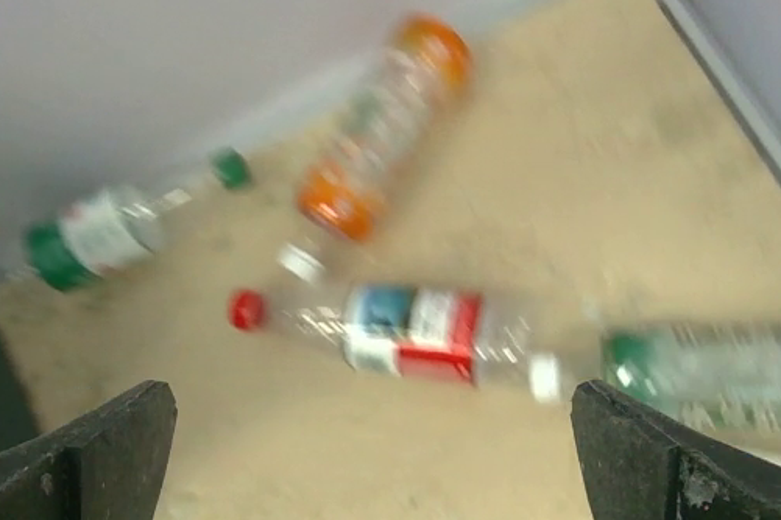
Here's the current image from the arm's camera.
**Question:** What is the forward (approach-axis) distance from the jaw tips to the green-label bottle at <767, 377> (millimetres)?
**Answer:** 134 millimetres forward.

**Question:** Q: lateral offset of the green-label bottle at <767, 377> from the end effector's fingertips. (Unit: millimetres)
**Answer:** 224 millimetres right, roughly.

